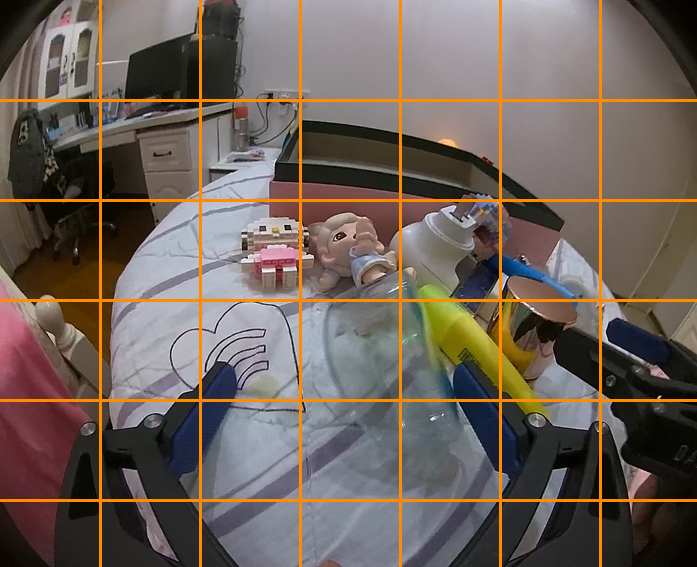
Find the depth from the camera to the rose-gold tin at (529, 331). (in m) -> Approximately 0.105 meters
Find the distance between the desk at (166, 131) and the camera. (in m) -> Approximately 0.791 meters
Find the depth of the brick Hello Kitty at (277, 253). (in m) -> Approximately 0.149 meters
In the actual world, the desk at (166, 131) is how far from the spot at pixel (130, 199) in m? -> Approximately 1.245 meters
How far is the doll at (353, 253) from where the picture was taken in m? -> Approximately 0.149 meters
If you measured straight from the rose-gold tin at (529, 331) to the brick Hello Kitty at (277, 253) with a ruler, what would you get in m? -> Approximately 0.141 meters
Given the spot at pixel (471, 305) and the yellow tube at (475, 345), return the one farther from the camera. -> The spot at pixel (471, 305)
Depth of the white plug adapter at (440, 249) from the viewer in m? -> Approximately 0.156 meters
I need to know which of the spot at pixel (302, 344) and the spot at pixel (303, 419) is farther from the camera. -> The spot at pixel (302, 344)
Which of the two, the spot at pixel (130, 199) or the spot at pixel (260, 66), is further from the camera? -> The spot at pixel (130, 199)
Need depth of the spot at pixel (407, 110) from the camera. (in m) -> Approximately 1.144 meters
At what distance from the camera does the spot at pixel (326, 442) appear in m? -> Approximately 0.093 meters
